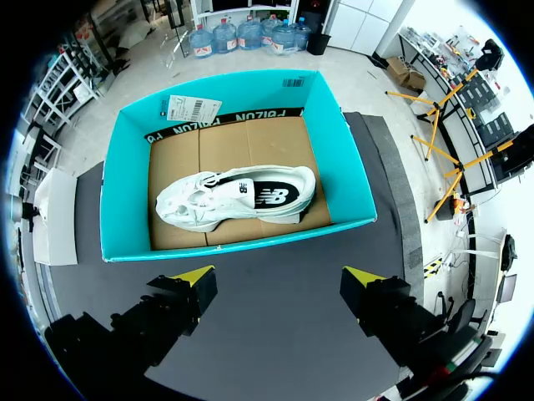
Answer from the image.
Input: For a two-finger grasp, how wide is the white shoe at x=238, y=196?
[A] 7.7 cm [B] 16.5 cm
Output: [A] 7.7 cm
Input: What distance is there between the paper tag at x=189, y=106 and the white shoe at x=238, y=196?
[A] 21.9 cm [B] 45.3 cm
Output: [A] 21.9 cm
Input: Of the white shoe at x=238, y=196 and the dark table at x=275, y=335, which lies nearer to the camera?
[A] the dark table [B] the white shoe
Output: [B] the white shoe
